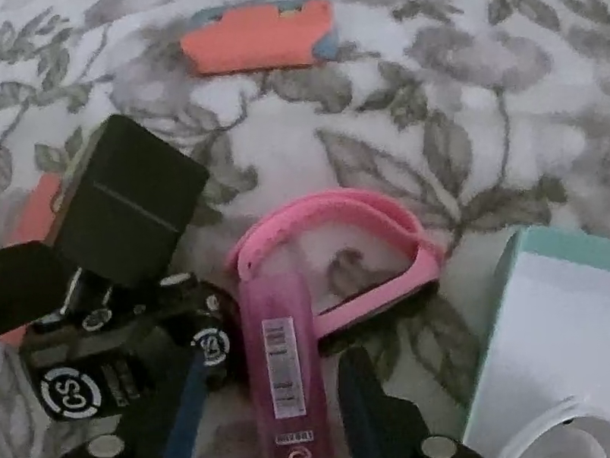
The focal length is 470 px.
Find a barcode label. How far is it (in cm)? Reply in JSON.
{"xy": [277, 330], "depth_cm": 12.3}
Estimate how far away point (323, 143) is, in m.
0.179
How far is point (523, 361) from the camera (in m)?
0.125
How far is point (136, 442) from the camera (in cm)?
7.9
